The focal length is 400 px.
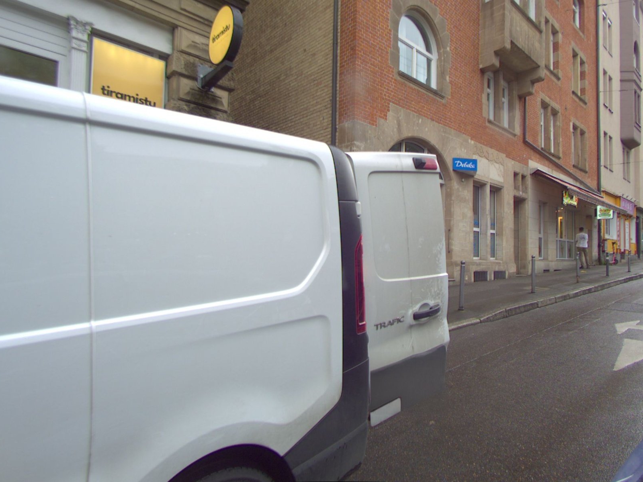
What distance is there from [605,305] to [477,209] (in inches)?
187

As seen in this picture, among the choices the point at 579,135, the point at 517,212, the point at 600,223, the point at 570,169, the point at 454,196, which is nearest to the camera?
the point at 454,196

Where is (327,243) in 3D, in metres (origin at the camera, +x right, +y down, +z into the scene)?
(0.03, 0.01, 1.83)

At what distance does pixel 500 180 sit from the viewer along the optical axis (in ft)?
42.4

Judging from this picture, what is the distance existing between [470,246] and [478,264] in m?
0.62

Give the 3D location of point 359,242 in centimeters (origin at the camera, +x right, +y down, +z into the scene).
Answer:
(18, 0, 193)

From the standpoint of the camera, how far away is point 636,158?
85.0 feet

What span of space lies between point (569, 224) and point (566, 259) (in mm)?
2067

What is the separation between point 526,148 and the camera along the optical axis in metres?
14.4

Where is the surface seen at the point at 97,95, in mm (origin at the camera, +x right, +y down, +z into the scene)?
(-670, -421, 1226)

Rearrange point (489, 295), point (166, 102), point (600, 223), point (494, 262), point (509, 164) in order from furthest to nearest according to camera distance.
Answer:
point (600, 223) → point (509, 164) → point (494, 262) → point (489, 295) → point (166, 102)

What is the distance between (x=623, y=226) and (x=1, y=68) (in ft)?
95.4

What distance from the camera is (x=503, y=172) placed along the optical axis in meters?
13.1

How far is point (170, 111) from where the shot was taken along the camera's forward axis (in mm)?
1243

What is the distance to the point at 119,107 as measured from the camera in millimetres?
1171

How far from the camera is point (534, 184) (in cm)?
1475

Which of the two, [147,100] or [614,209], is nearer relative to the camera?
[147,100]

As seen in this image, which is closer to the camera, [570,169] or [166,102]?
[166,102]

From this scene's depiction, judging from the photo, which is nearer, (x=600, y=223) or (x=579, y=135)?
(x=579, y=135)

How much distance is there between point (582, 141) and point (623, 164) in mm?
7556

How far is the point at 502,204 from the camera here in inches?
520

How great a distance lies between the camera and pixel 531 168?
14.6 m

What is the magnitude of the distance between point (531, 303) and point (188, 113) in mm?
8641
